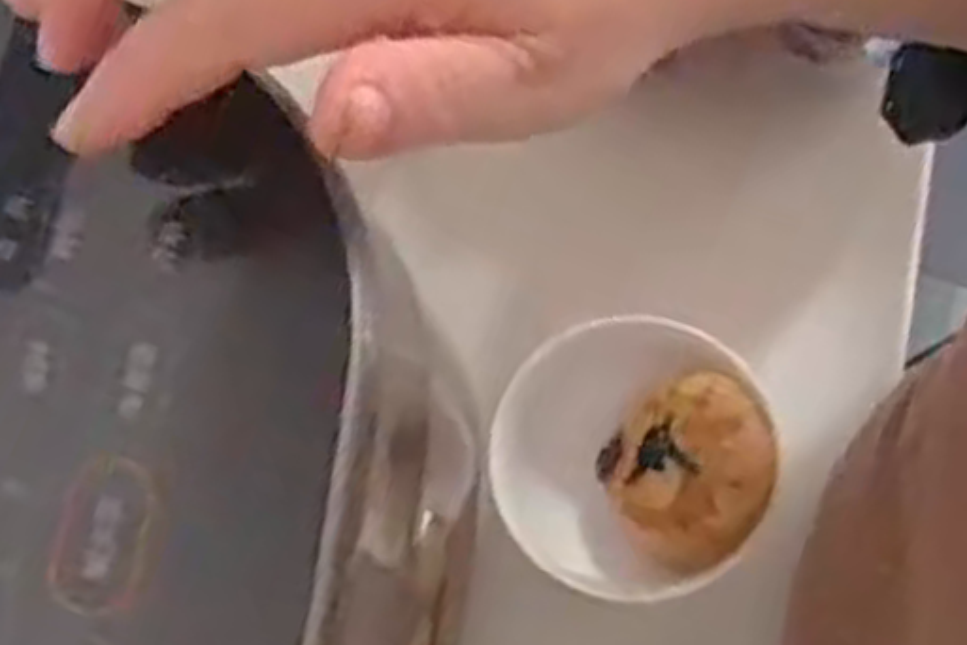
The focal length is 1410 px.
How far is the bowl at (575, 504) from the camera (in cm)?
48.7
